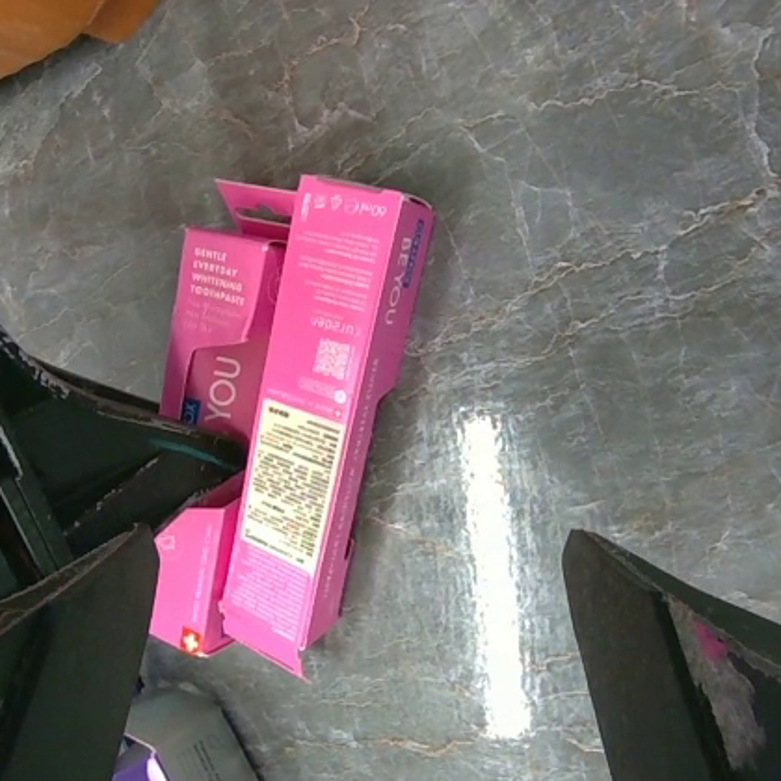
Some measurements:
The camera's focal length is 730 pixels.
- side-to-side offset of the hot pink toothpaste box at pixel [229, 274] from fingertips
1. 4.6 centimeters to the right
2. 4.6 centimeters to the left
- 2
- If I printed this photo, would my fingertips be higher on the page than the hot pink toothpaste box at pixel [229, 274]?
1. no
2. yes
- 1
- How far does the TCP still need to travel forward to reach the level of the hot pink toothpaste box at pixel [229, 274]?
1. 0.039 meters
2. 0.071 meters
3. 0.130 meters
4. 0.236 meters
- 3
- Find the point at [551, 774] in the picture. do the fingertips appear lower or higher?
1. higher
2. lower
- 1
